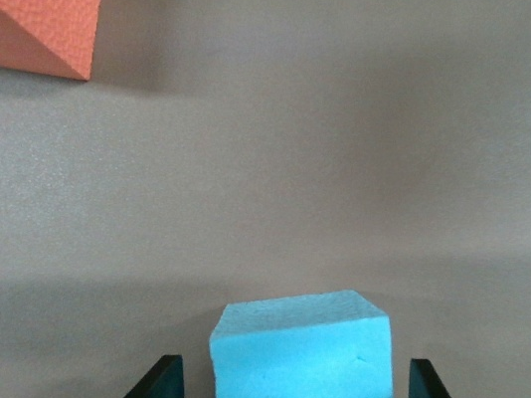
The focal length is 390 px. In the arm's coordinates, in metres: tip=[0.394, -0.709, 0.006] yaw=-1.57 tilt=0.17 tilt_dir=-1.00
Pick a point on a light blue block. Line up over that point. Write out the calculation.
Light blue block: at (301, 372)
Going straight down, the gripper lands at: (297, 377)
Gap right in the picture ~ -0.002 m
Gap up in the picture ~ 0.018 m
Picture right, in the arm's axes = (cos(yaw), sin(yaw)) = (cos(-1.57), sin(-1.57)) = (0.001, -1.000)
Picture up, in the arm's axes = (-sin(yaw), cos(yaw)) = (1.000, 0.001)
Move = gap right * picture right + gap up * picture up = -0.002 * (0.001, -1.000) + 0.018 * (1.000, 0.001) = (0.018, 0.002) m
New position = tip + move = (0.394, -0.709) + (0.018, 0.002) = (0.412, -0.707) m
Distance to move = sqrt(0.018**2 + 0.002**2) = 0.018 m
Lined up before moving (within 0.02 m)? 0.018 < 0.02, so yes
